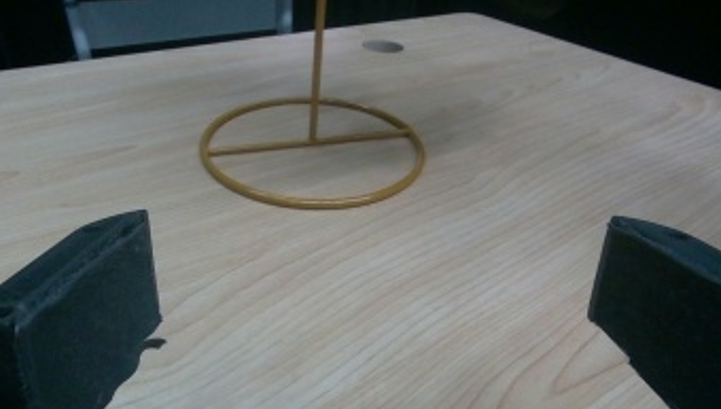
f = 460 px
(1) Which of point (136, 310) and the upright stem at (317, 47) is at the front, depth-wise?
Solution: point (136, 310)
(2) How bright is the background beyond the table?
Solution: The background beyond the table is mostly very dark.
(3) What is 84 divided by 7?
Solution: 84 divided by 7 is 12.
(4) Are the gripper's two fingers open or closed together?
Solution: The two fingers are open, with a wide gap between them.
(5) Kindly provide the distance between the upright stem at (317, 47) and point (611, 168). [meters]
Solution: 0.233
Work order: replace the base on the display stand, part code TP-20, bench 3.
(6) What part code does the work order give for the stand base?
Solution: TP-20
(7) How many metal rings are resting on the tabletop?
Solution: Just one.
